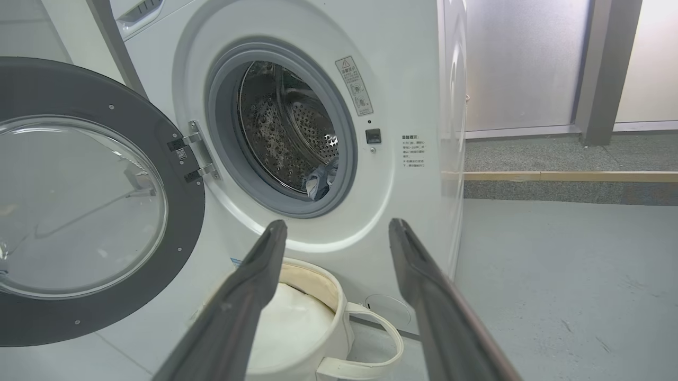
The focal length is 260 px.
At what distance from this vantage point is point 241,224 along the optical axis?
660 mm

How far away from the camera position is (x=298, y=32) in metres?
0.37

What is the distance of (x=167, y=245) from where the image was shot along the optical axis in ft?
1.80

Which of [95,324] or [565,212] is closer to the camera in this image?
[95,324]

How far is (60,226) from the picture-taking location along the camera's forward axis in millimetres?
410

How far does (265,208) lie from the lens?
62.2 centimetres

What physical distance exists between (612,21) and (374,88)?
1012 millimetres

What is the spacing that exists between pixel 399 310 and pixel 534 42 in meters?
1.10

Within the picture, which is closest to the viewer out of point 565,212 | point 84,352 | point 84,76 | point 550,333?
point 84,76

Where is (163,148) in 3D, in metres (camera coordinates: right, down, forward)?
(-0.348, -0.086, 0.520)

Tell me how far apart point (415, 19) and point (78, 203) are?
0.59 meters

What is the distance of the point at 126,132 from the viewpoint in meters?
0.47

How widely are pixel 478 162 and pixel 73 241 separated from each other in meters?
1.22

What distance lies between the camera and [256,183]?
2.013 ft

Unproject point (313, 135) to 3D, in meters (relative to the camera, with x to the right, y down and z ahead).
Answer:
(-0.073, -0.180, 0.841)

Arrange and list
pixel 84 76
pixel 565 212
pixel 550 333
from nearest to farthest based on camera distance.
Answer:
pixel 84 76 → pixel 550 333 → pixel 565 212

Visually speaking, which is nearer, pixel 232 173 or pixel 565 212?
pixel 232 173

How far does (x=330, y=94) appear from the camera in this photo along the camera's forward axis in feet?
1.31

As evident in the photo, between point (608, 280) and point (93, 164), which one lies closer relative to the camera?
point (93, 164)

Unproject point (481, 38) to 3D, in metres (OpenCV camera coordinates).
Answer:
(0.581, -0.610, 1.008)

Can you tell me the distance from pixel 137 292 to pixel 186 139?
33.0 cm

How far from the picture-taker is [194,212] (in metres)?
0.59

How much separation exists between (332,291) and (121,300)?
41.6 cm
